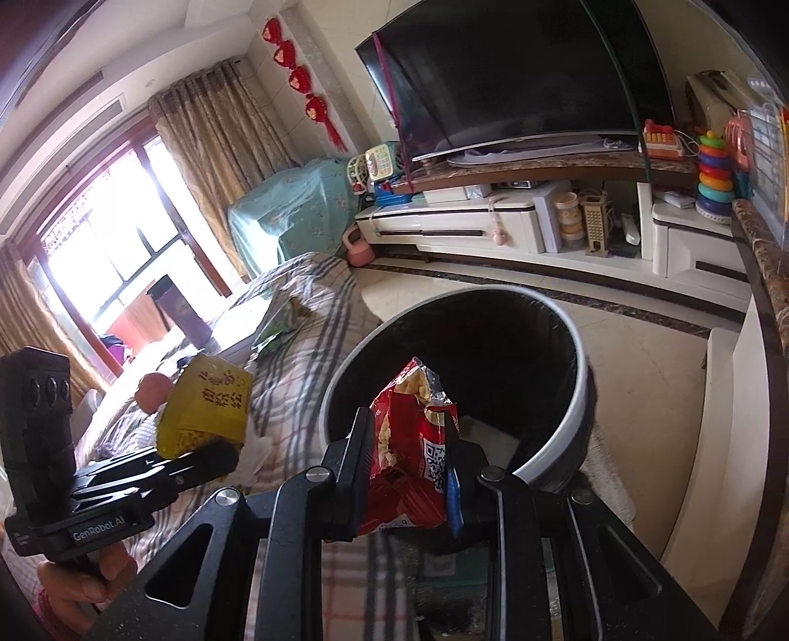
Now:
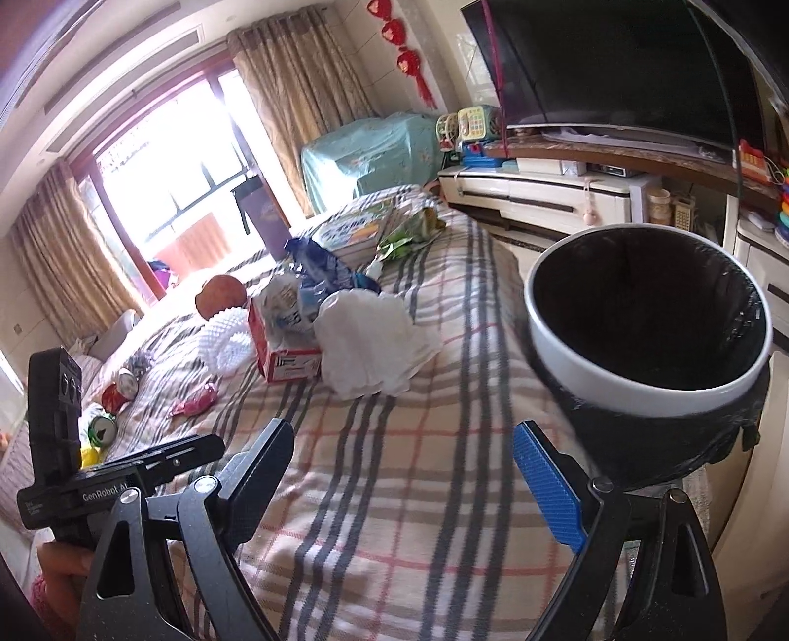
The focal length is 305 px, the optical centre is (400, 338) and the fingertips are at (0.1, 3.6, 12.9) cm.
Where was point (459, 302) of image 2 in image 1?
[293, 404]
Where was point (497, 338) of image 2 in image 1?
[305, 440]
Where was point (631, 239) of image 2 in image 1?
[458, 304]
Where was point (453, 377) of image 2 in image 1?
[281, 471]
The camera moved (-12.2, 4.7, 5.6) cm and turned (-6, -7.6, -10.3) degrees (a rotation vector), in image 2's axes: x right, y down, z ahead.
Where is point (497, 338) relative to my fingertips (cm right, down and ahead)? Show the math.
Same point in image 1: (305, 440)
Lens distortion: too large to triangulate
Depth by eye: about 19.5 cm
Right of the camera: about 6.5 cm
Down from the camera: about 0.0 cm
From the fingertips = (right, down, depth) - fingertips = (6.5, 0.0, 19.5) - (0.1, 3.6, 12.9) = (6.4, -3.6, 6.6) cm
Between the fingers? no
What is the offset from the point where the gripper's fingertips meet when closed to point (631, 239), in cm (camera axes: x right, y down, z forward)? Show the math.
Same point in image 1: (458, 304)
Lens distortion: too large to triangulate
Depth by eye: about 21.4 cm
Right of the camera: about 21.8 cm
Down from the camera: about -9.4 cm
From the fingertips = (right, down, depth) - fingertips = (21.8, -9.4, 21.4) - (0.1, 3.6, 12.9) = (21.7, -13.0, 8.5) cm
Between the fingers? no
